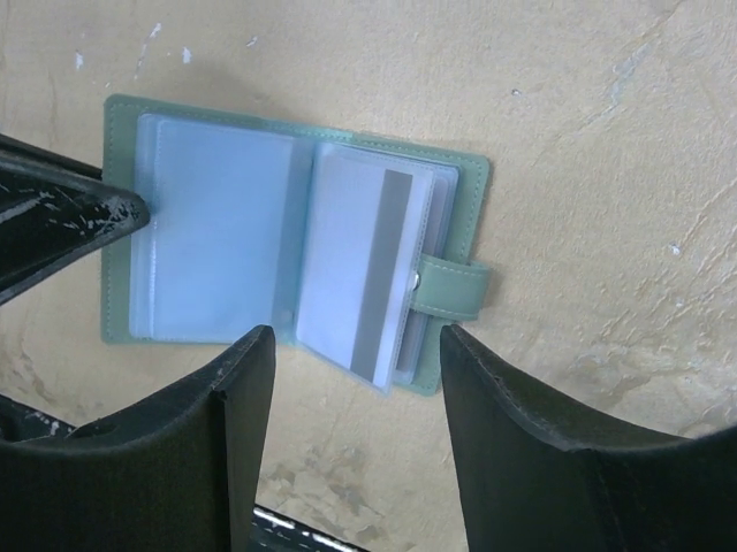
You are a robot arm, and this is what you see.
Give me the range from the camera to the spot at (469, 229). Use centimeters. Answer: 19.7 cm
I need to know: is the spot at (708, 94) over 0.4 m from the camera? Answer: no
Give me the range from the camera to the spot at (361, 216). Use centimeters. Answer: 20.0 cm
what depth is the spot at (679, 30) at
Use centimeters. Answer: 16.4 cm
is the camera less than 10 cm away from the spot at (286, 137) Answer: no
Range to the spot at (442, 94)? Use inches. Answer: 7.7 in
